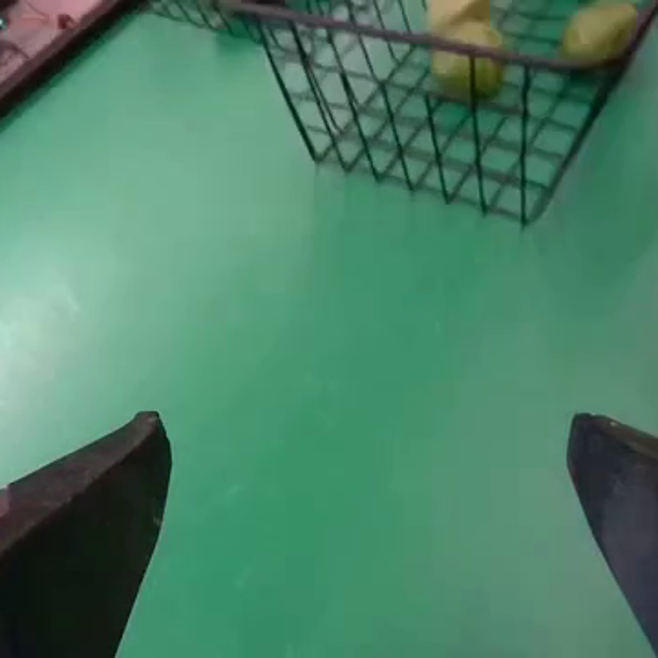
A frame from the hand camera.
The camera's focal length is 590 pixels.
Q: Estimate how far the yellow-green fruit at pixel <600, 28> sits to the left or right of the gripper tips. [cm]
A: Around 17.9 centimetres right.
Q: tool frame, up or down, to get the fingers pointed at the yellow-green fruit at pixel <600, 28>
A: Move the gripper up.
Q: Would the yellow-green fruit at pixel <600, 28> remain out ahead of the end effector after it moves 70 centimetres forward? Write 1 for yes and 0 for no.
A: 0
